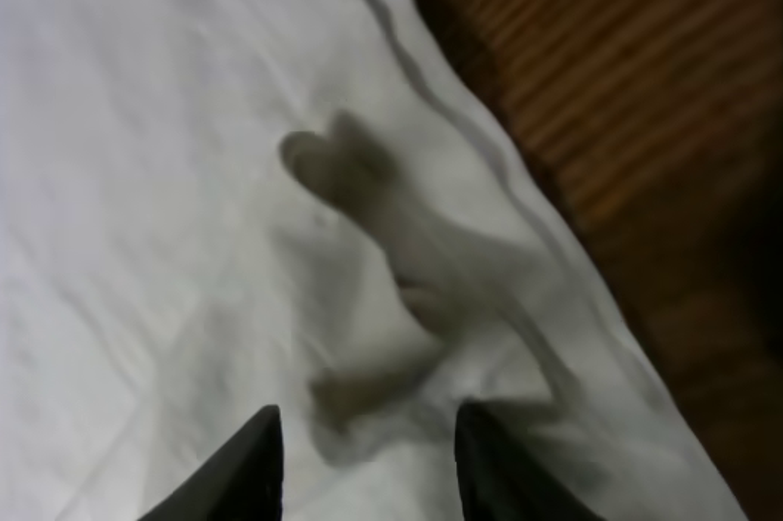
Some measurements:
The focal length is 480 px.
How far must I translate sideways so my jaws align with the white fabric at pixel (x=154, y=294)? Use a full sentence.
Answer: In the left-right direction, the white fabric is displaced from the claw by 0.067m to the left.
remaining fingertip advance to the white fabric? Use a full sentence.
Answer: In the gripper's forward direction, the gap from the tips to the white fabric measures 0.051m.
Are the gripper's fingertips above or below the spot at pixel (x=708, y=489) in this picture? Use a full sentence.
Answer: In the picture, the gripper's fingertips are above the spot at pixel (x=708, y=489).
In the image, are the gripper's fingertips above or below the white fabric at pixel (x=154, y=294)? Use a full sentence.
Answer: In the image, the gripper's fingertips are below the white fabric at pixel (x=154, y=294).
